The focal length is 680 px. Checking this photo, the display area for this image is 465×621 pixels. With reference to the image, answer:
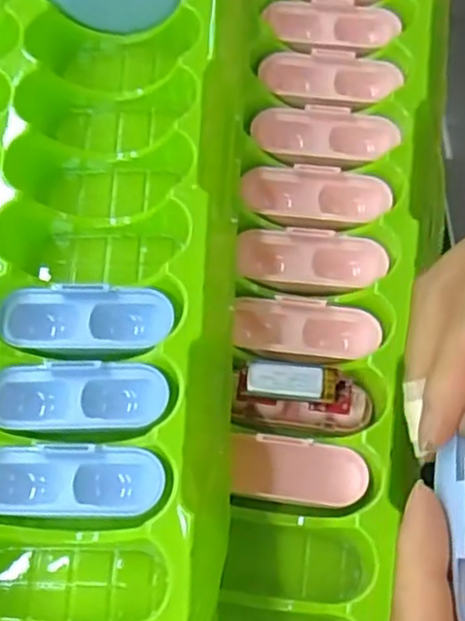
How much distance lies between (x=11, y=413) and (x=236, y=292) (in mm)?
102

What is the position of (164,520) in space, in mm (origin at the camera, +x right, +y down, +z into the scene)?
(-21, 65, 205)

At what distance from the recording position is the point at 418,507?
180mm

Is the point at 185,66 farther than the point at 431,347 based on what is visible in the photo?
Yes

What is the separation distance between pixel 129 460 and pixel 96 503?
0.72 inches

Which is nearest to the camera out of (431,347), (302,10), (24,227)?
(431,347)

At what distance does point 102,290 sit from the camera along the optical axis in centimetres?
25.4

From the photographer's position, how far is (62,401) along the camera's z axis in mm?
240

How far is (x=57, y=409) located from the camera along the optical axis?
0.24 meters

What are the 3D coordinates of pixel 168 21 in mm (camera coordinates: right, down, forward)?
(-27, -119, 306)

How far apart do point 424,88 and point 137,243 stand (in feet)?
0.47

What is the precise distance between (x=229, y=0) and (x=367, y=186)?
0.332 ft

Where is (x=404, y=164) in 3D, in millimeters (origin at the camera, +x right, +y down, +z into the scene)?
(72, -60, 300)

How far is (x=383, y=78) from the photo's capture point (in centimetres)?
33.2

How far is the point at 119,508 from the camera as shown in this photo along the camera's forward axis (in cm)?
22.0

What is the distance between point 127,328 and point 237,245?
6.6 centimetres

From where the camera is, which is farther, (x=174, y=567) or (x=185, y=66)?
(x=185, y=66)

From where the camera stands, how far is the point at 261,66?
0.34 m

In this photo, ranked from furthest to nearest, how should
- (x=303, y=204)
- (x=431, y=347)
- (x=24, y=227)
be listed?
(x=303, y=204) → (x=24, y=227) → (x=431, y=347)

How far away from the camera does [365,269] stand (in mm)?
294

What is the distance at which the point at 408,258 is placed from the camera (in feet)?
0.91

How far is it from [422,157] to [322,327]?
0.293 ft
